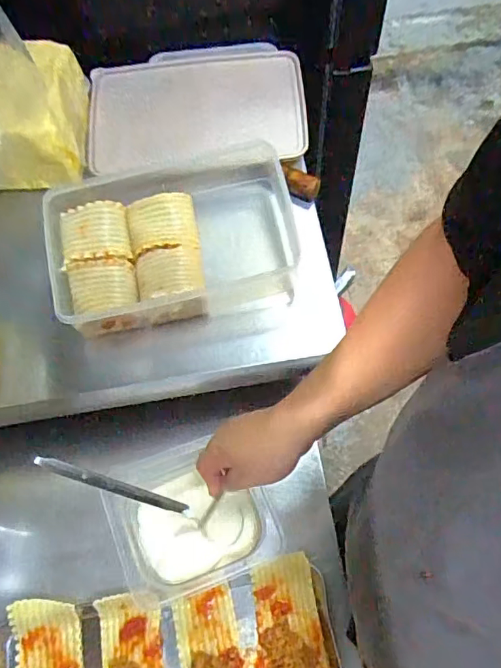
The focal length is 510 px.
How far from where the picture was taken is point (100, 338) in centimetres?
62.6

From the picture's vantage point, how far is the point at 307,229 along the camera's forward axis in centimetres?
71.2

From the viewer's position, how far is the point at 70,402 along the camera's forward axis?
1.972 feet

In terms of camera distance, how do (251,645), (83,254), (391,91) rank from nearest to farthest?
(251,645)
(83,254)
(391,91)

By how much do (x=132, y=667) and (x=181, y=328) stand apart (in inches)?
15.79

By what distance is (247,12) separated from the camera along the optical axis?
76.4 cm

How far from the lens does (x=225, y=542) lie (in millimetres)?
563

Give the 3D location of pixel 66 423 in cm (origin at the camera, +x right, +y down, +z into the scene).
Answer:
(-23.3, 12.1, 64.1)

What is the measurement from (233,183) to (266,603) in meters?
0.53

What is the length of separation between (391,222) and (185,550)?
1344 millimetres

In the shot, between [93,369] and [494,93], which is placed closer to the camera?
[93,369]

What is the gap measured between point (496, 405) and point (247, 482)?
292 mm

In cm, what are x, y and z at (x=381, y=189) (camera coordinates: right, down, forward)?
(43.1, -44.1, 176.2)

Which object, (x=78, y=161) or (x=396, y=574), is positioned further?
(x=78, y=161)

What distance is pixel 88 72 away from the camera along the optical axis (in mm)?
764

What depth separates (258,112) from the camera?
29.13 inches

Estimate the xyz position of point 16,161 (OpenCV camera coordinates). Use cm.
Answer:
(-27.7, -19.4, 66.2)

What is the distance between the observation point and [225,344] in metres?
0.62

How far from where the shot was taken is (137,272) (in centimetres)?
63.3

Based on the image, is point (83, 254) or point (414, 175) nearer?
point (83, 254)

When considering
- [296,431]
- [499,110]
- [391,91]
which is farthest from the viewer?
[391,91]

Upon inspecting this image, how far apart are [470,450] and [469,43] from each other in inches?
86.05

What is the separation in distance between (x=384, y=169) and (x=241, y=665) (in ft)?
5.36
